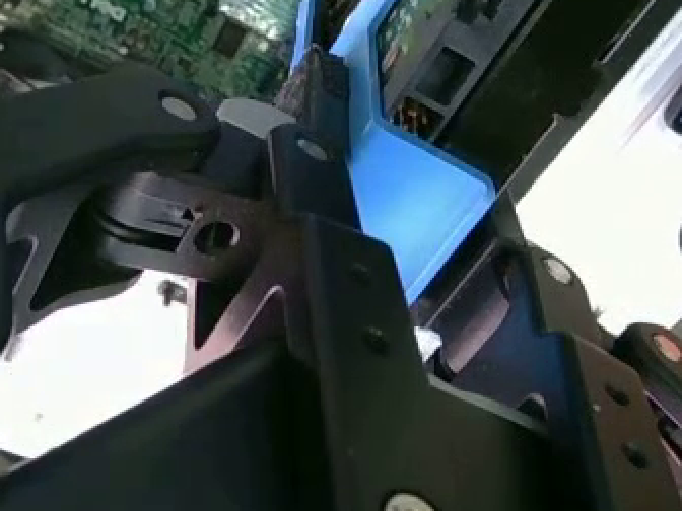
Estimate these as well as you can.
Point x=15, y=136 — depth (cm)? 8.7 cm
The blue rail at x=431, y=187 — depth (cm)? 12.7 cm
Point x=128, y=37 — depth (cm)? 42.8 cm
Point x=169, y=57 — depth (cm)? 44.6 cm
Point x=193, y=74 — depth (cm)? 45.2 cm
Point x=319, y=449 — depth (cm)? 7.1 cm
